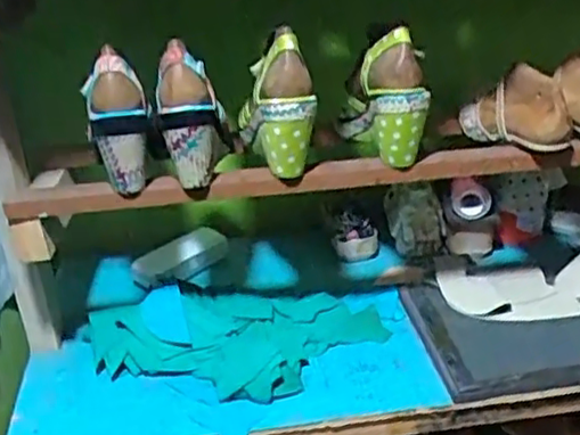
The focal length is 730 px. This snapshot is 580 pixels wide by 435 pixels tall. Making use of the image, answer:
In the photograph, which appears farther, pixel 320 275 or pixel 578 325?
pixel 320 275

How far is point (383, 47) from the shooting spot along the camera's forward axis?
854mm

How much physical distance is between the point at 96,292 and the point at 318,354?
0.317 meters

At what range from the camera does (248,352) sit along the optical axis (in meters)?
0.889

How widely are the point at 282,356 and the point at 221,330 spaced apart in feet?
0.278

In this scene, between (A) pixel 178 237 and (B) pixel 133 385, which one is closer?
(B) pixel 133 385

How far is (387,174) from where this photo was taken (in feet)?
2.761

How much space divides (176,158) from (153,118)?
0.049 metres

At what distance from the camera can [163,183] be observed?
2.520 ft

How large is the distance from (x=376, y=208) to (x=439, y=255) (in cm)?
12.0

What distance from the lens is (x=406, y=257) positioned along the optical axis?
111.6cm

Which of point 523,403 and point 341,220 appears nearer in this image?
point 523,403

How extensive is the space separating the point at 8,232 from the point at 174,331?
23.6cm

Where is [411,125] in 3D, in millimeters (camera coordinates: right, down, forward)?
(137, -103, 813)

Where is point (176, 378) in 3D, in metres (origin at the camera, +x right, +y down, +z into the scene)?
(-0.136, 0.193, 0.874)

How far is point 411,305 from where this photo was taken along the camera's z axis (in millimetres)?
1001

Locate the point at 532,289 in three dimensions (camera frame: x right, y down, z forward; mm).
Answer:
(344, 103, 1025)

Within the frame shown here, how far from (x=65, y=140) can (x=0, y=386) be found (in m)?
0.321

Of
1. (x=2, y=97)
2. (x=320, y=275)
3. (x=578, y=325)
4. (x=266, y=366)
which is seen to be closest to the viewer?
(x=2, y=97)

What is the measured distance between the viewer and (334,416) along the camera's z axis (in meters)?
0.827

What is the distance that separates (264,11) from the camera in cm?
86.1

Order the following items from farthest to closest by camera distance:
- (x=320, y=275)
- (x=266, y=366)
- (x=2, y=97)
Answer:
1. (x=320, y=275)
2. (x=266, y=366)
3. (x=2, y=97)

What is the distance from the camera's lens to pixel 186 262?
3.456 feet
